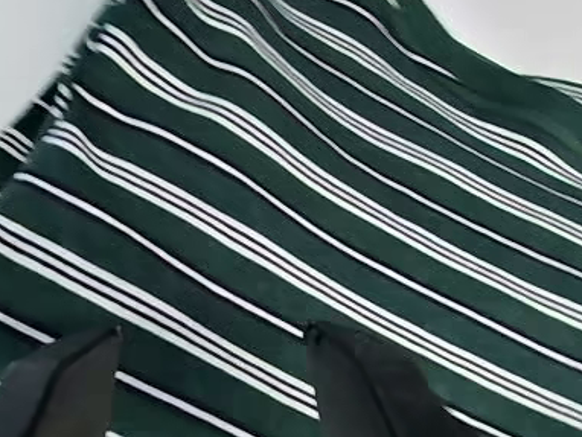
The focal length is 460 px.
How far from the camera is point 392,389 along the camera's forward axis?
0.223ft

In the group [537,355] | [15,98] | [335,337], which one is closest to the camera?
[335,337]

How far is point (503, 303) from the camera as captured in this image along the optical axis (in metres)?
0.210

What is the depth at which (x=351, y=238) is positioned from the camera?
0.193 meters

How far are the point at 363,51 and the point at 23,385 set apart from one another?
21.4 centimetres

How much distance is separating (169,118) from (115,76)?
0.077ft

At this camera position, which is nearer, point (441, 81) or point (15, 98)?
point (15, 98)

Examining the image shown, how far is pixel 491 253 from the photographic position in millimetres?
220

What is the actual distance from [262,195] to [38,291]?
0.087 metres

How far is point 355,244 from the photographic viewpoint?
0.193 m

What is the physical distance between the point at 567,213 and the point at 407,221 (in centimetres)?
9.3

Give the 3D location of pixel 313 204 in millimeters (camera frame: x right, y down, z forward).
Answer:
(8, -5, 189)

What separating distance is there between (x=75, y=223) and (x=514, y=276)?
0.611ft

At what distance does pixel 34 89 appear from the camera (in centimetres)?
15.6

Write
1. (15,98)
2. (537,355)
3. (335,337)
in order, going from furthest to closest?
1. (537,355)
2. (15,98)
3. (335,337)

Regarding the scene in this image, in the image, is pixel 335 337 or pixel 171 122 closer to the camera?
pixel 335 337

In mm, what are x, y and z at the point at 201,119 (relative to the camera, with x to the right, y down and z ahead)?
(-34, -37, 177)

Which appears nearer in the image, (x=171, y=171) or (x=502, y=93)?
(x=171, y=171)

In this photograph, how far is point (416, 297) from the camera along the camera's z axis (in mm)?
196

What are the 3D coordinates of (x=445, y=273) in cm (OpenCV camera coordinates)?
(6.5, 2.4, 20.6)

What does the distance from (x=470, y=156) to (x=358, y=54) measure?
0.071m

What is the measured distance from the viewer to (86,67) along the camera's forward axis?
16.3cm

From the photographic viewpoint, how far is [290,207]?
18.3 cm
